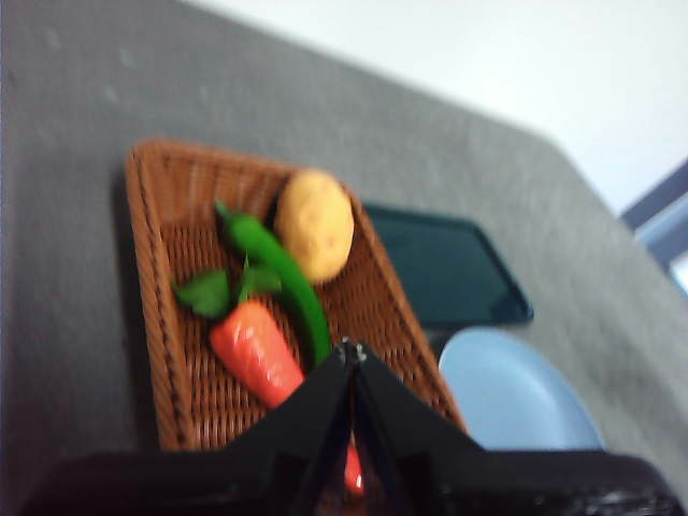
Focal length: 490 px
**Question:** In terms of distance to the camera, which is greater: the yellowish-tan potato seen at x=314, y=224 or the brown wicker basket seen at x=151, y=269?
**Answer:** The yellowish-tan potato.

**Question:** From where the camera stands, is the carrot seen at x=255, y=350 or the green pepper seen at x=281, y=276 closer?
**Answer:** The carrot.

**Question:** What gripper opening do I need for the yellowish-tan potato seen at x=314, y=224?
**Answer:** Around 66 millimetres.

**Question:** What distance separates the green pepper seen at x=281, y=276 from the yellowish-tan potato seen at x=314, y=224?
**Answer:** Around 48 millimetres.

